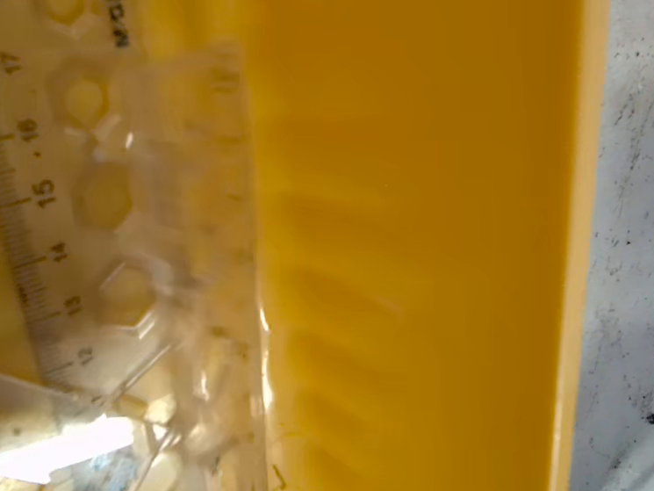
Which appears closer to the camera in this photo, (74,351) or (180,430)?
(74,351)

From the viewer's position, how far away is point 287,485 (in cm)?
15.3

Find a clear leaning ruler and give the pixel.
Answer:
(212,265)

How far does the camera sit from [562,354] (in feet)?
0.289

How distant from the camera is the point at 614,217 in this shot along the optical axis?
24.3cm

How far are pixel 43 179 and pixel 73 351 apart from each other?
0.031 metres

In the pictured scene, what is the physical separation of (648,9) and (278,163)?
0.170 m

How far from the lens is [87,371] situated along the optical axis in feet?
0.355

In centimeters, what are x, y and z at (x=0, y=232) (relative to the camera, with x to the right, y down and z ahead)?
(-5.3, -0.2, 9.1)

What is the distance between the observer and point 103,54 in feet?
0.313

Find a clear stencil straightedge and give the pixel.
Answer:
(18, 39)

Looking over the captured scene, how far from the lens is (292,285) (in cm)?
12.6

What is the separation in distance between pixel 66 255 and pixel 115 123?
0.076 feet

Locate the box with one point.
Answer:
(409, 176)

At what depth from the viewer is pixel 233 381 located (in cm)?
13.5

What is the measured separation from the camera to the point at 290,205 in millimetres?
118

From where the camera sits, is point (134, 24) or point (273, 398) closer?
point (134, 24)

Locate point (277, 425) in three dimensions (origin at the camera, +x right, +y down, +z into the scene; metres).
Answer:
(-0.013, 0.041, 0.146)

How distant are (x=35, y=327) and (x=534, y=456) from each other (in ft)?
0.279

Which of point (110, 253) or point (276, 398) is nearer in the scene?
point (110, 253)
